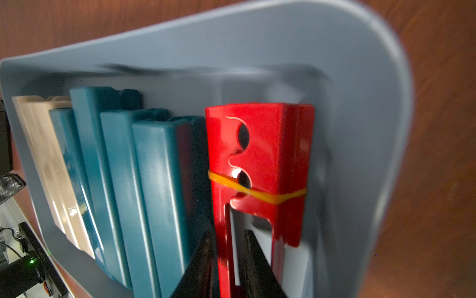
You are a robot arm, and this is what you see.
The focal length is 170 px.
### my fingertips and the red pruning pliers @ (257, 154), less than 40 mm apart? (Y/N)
N

